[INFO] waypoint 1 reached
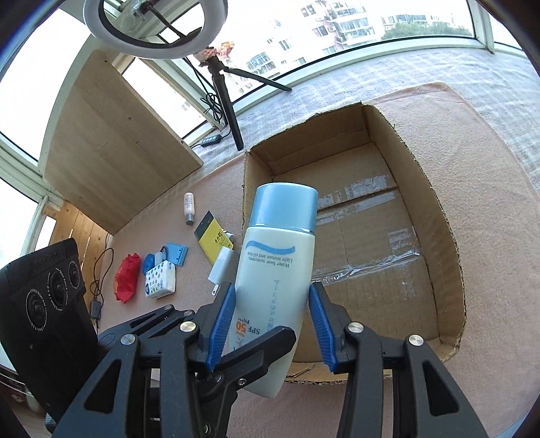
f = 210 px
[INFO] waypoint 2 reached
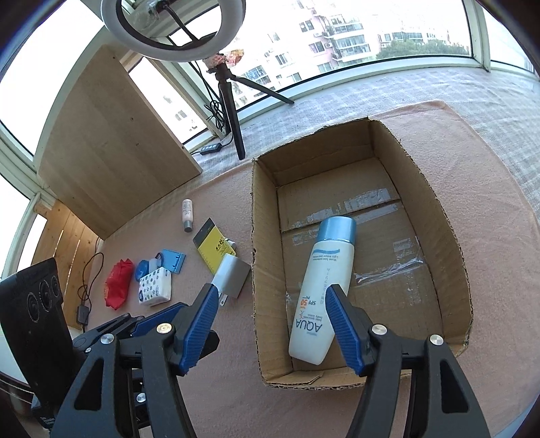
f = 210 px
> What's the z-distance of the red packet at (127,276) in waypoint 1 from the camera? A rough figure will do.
approximately 15 inches
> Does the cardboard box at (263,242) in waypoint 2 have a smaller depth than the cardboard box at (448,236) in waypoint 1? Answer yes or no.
no
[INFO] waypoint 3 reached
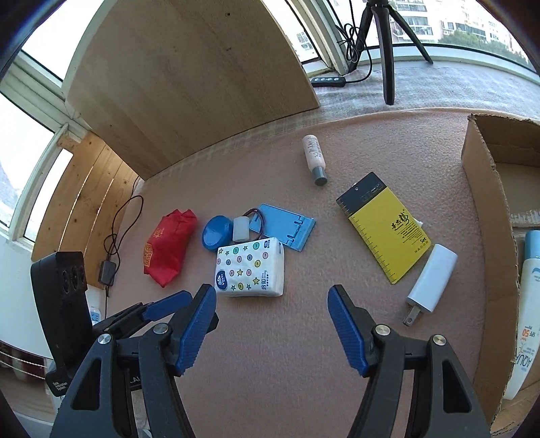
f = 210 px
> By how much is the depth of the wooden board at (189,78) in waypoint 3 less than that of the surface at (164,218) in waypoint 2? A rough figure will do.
7 inches
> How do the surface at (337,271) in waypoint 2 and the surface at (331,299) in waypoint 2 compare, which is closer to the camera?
the surface at (331,299) in waypoint 2
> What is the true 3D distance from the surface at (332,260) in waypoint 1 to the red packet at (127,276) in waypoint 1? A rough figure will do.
approximately 17 inches
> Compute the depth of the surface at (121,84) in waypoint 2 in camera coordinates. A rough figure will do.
approximately 10 inches
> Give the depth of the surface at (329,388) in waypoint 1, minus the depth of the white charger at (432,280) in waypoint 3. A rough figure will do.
2 inches
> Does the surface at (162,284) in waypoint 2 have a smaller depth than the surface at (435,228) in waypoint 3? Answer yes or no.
no
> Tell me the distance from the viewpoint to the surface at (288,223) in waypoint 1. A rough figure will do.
approximately 5 inches
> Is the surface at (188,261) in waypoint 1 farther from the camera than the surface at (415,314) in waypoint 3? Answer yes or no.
yes
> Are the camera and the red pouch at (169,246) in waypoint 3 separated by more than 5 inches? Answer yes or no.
yes
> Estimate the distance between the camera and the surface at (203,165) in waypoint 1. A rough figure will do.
approximately 18 inches
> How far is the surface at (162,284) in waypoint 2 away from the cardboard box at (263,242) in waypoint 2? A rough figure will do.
approximately 8 inches
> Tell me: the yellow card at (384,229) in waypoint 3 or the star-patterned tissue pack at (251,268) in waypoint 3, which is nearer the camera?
the yellow card
